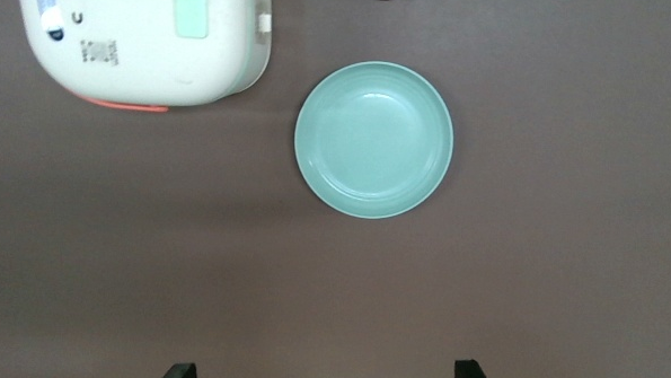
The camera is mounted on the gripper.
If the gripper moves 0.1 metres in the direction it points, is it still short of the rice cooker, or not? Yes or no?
yes
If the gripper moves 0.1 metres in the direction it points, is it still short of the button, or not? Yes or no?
yes
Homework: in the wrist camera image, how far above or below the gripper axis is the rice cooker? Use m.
up 0.179 metres
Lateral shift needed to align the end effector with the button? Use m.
left 0.126 metres
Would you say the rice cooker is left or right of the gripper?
left
